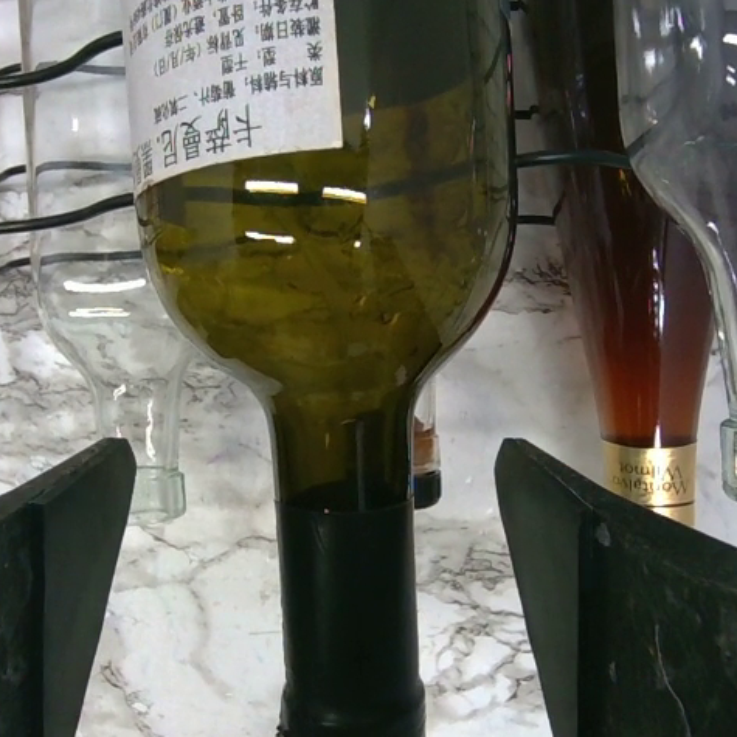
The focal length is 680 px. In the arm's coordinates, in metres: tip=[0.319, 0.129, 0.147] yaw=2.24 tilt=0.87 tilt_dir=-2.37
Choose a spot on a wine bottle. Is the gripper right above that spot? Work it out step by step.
Wine bottle: pixel (329, 231)
Where the gripper would land: (316, 454)
Error right in the image ≈ 0.009 m
Error up in the image ≈ 0.041 m
Image right, in the arm's axes = (cos(yaw), sin(yaw)) = (cos(2.24), sin(2.24)) = (-0.620, 0.784)
Image up, in the arm's axes = (-sin(yaw), cos(yaw)) = (-0.784, -0.620)
Move = error right × image right + error up × image up = 0.009 × (-0.620, 0.784) + 0.041 × (-0.784, -0.620) = (-0.038, -0.018) m
New position = tip + move = (0.319, 0.129) + (-0.038, -0.018) = (0.281, 0.111) m
Distance to move = √((-0.038)² + (-0.018)²) = 0.042 m
Lined up (within 0.02 m)? 0.042 ≥ 0.02, so no
